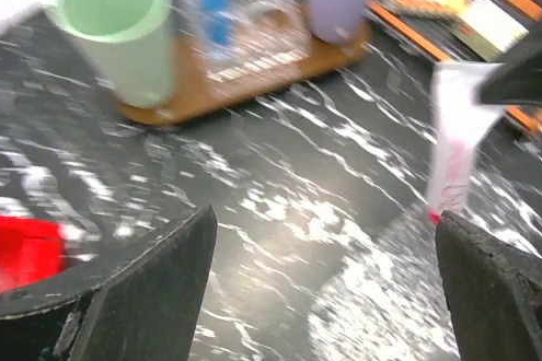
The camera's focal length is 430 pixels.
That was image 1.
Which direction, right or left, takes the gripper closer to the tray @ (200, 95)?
left
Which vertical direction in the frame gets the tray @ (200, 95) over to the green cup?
up
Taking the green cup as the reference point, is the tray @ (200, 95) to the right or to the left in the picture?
right
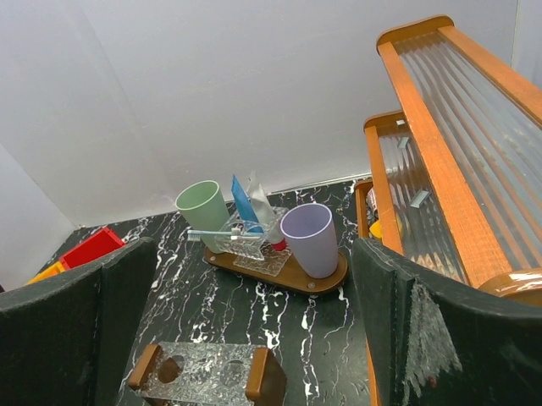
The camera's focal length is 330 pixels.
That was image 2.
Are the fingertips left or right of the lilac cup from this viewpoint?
left
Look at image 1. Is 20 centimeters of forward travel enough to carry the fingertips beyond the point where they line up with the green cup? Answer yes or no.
No
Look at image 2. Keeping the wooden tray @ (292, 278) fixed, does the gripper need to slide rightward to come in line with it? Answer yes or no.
Yes
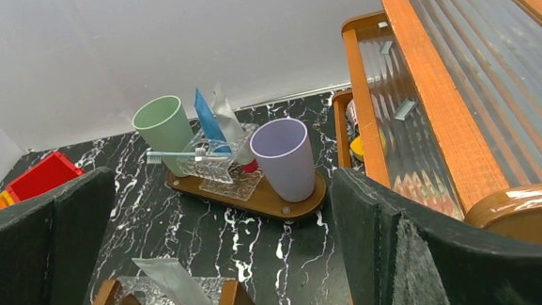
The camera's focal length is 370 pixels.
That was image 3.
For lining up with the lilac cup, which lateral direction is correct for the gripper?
right
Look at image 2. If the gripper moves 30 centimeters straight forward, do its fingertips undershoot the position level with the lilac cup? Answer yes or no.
No
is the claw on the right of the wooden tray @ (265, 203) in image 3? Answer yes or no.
No
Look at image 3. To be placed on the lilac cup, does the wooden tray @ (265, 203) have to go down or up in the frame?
up
